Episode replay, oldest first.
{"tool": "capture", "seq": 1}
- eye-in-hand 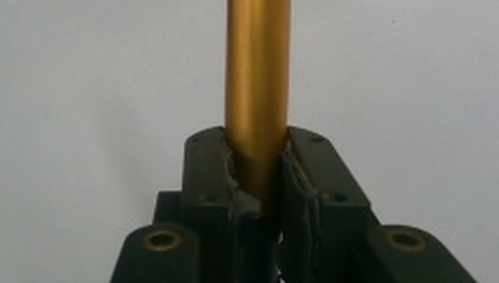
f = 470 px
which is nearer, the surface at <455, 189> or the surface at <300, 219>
surface at <300, 219>

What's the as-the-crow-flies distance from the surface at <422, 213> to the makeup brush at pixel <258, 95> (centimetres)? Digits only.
15.3

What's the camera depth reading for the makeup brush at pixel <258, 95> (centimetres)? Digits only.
9.6

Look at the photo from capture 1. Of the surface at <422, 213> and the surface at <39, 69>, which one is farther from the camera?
surface at <39, 69>

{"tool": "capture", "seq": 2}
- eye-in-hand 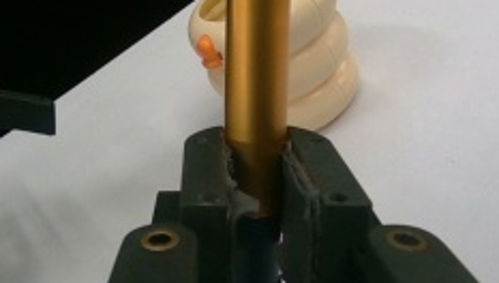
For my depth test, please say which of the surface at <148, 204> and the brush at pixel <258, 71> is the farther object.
surface at <148, 204>

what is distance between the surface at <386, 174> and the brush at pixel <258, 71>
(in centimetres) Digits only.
20.8

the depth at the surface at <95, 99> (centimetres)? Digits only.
50.6

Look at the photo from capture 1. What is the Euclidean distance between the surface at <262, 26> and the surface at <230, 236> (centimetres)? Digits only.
4.2

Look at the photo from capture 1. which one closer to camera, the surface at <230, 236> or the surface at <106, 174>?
surface at <230, 236>

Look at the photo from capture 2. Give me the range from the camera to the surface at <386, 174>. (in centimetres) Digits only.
28.4

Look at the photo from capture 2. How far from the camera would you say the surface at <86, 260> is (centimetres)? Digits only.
32.1

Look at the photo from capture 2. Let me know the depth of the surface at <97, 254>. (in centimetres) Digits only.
32.2

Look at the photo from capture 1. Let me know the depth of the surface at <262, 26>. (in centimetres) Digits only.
9.3

